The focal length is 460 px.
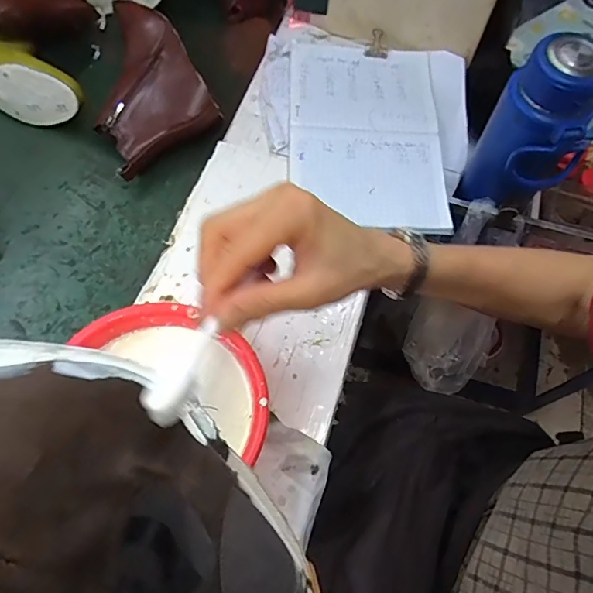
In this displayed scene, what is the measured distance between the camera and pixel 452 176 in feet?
2.09

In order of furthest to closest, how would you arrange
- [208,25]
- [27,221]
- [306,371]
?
[208,25] → [27,221] → [306,371]

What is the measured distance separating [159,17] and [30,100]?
0.662ft

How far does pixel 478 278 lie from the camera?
0.35 metres

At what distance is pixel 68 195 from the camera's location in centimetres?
61.6

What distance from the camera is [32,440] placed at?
0.679 feet

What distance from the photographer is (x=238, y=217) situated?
11.08 inches

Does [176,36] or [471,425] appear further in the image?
[176,36]

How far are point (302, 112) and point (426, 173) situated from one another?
18.9 cm

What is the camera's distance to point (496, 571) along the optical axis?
27.4cm

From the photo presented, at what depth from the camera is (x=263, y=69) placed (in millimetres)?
670

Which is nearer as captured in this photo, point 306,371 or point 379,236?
point 379,236

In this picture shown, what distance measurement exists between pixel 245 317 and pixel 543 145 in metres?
0.41

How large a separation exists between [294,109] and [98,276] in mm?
342

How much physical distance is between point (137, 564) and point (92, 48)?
2.432 feet

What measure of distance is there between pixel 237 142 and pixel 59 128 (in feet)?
0.85

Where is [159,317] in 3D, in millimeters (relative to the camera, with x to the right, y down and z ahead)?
(-128, 20, 439)

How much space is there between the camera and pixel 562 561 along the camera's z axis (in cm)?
23.2

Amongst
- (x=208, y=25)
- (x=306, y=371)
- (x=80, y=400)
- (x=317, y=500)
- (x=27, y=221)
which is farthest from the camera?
(x=208, y=25)

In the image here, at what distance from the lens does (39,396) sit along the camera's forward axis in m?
0.21

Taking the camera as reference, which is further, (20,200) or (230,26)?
(230,26)

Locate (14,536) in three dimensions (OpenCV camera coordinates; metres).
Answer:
(-0.121, 0.103, 0.200)

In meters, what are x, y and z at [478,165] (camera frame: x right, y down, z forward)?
(0.244, -0.175, 0.612)
